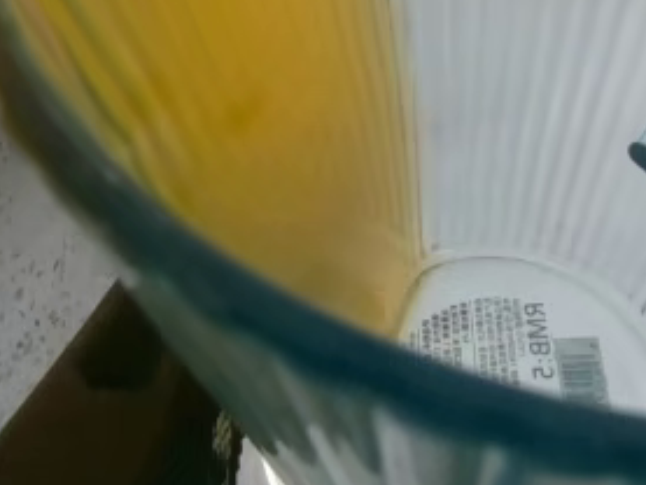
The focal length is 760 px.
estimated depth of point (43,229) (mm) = 227
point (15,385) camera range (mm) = 229
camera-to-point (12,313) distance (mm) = 222
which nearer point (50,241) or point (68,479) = point (68,479)
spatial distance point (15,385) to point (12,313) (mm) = 22
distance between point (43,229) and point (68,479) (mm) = 164
